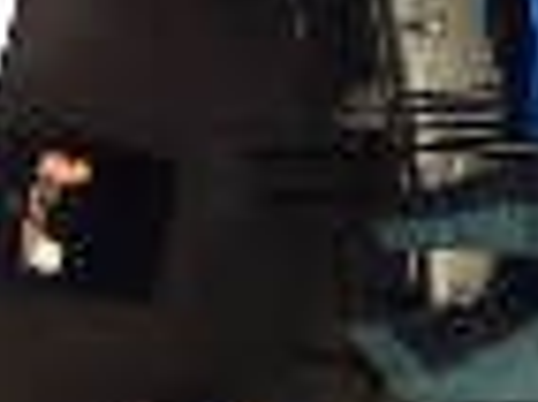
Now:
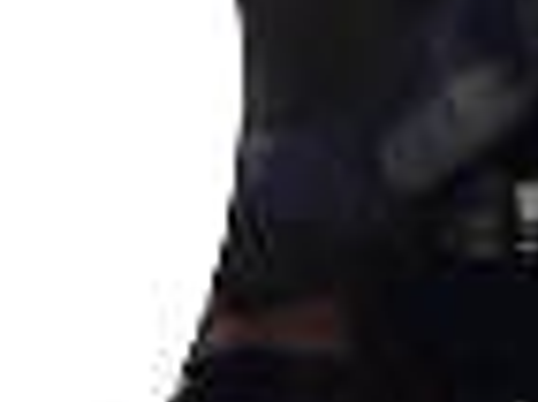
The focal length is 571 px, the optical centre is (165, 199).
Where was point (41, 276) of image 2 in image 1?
out of view
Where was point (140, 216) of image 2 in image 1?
out of view
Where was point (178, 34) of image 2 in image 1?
out of view
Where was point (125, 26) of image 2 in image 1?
out of view
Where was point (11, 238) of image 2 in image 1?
out of view
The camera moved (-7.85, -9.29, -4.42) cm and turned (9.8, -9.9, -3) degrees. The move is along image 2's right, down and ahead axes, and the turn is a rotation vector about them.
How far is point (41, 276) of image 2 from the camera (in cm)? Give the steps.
Match in image 1: out of view, so can't triangulate
Estimated depth ≈ 35.5 cm
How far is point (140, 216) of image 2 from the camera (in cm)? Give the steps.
Match in image 1: out of view, so can't triangulate
Estimated depth ≈ 39.2 cm
